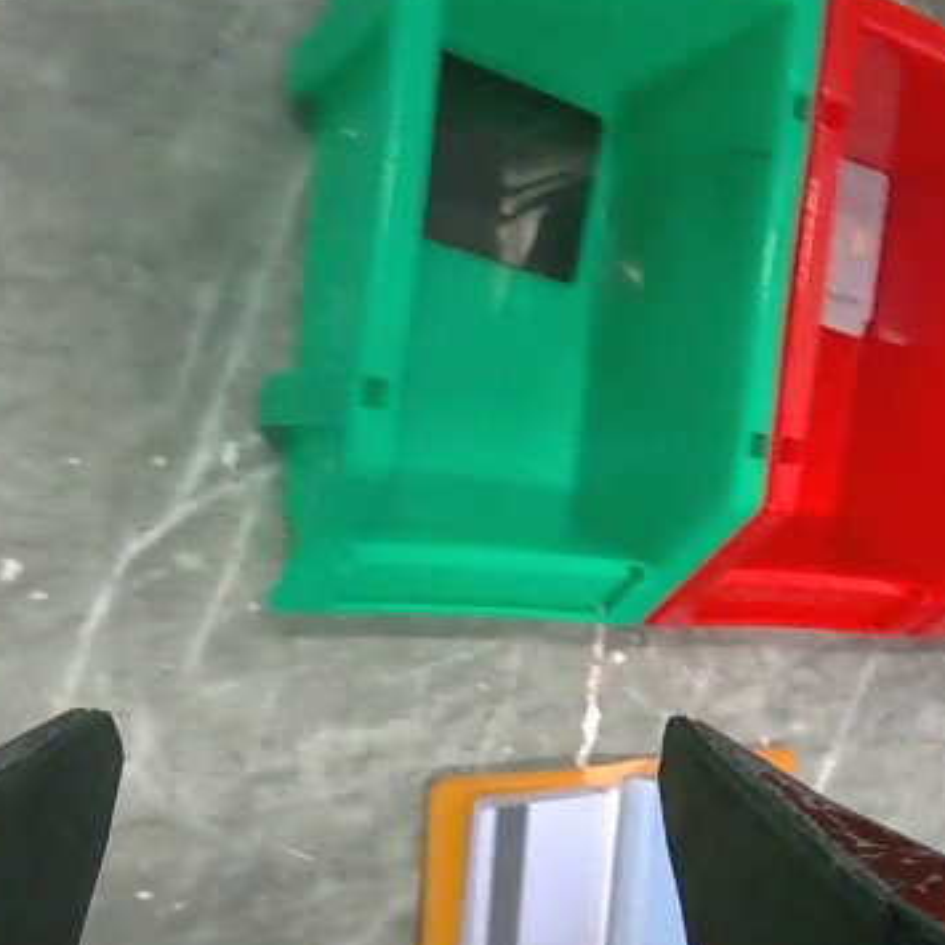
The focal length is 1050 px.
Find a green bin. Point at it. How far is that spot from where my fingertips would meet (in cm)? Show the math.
Where the fingertips would meet: at (437, 740), depth ≈ 14.9 cm
Green bin: at (523, 416), depth ≈ 33.4 cm
Ahead = object depth − fingertip depth = 33.4 − 14.9 = 18.5 cm
Right of the fingertips ≈ 2.9 cm
Down from the fingertips ≈ -8.0 cm
Straight-line distance = √(ahead² + right² + down²) = √(18.5² + 2.9² + (-8.0)²) = 20.4 cm
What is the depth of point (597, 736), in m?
0.367
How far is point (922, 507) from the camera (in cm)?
36.7
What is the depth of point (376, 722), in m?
0.329
